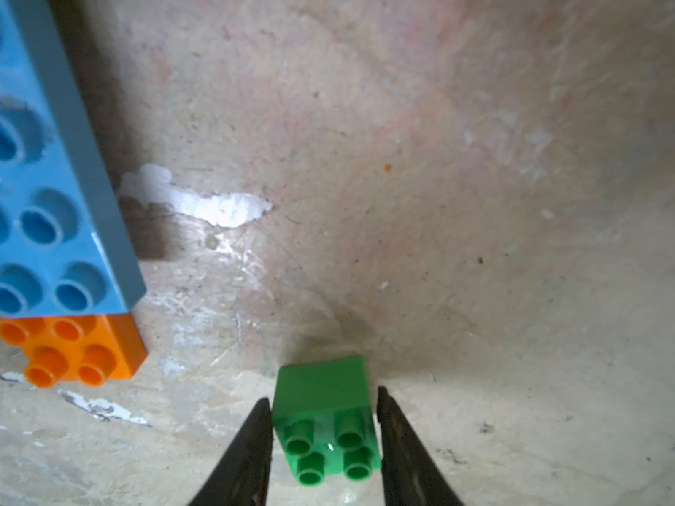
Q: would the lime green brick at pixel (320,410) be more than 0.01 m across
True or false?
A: true
